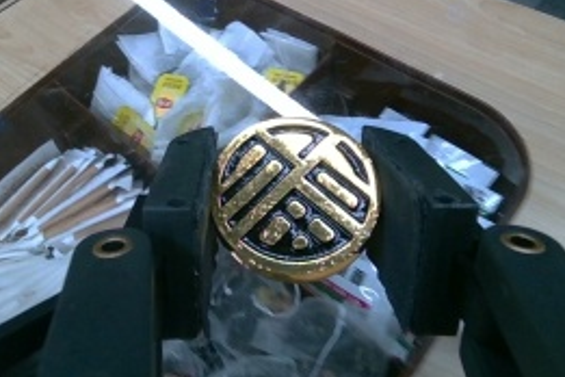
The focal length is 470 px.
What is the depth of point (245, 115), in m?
0.267
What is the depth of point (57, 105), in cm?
30.0
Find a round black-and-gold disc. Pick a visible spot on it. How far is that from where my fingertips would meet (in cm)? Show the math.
Where the fingertips would meet: at (285, 157), depth ~ 11.2 cm
Round black-and-gold disc: at (295, 209), depth ~ 9.0 cm
Ahead = object depth - fingertip depth = 9.0 - 11.2 = -2.2 cm
Right of the fingertips ~ 0.0 cm
Down from the fingertips ~ 0.9 cm
Total distance = sqrt(ahead**2 + right**2 + down**2) = sqrt((-2.2)**2 + 0.0**2 + 0.9**2) = 2.4 cm
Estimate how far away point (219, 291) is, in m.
0.211
